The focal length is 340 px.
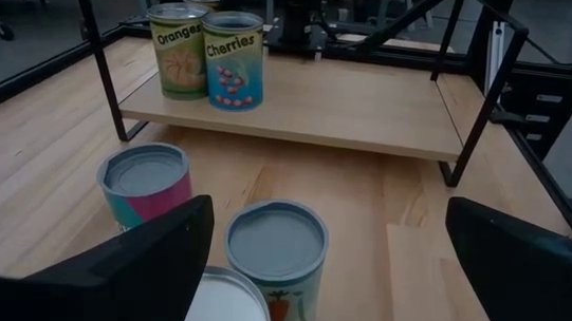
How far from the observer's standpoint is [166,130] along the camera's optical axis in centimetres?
45.3

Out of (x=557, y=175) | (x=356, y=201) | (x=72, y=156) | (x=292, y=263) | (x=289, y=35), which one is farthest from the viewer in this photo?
(x=557, y=175)

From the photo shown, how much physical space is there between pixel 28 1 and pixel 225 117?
4574 mm

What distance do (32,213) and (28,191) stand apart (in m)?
0.037

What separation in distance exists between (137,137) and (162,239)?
398 mm

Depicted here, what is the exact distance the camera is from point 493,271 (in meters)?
0.085

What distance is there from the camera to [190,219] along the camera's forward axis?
0.088 meters

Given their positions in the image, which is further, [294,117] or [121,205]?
[294,117]

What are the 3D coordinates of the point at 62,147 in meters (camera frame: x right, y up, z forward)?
(-0.262, 0.016, 0.416)

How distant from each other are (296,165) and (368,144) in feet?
0.289

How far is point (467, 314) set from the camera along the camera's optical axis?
0.862ft

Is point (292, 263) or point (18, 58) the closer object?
point (292, 263)

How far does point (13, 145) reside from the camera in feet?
1.365

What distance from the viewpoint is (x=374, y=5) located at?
274.3cm

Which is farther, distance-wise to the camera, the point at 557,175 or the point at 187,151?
the point at 557,175

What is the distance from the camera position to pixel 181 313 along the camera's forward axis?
0.086m

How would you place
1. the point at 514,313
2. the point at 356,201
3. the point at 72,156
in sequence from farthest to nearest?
the point at 72,156
the point at 356,201
the point at 514,313

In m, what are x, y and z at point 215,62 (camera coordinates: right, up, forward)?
(-0.078, 0.108, 0.382)

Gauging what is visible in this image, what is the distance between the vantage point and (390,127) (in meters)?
0.397

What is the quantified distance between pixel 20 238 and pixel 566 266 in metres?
0.378

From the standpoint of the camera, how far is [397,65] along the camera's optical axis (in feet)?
2.198

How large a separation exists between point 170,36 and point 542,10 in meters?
5.220

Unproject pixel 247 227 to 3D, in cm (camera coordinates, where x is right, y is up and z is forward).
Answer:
(-2.2, -3.9, 20.4)
